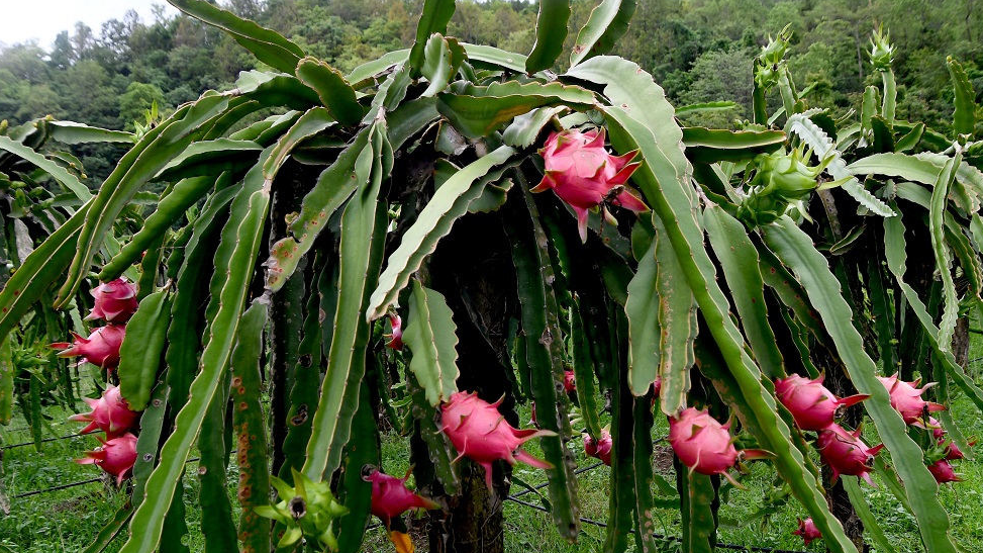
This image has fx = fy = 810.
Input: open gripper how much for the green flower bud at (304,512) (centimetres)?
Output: 8.4
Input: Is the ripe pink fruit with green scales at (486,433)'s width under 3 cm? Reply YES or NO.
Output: NO
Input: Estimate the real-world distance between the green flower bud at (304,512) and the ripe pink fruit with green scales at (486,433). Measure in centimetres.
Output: 20.2
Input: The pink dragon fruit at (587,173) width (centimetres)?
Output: 9.3
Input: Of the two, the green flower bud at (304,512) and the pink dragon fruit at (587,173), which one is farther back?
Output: pink dragon fruit
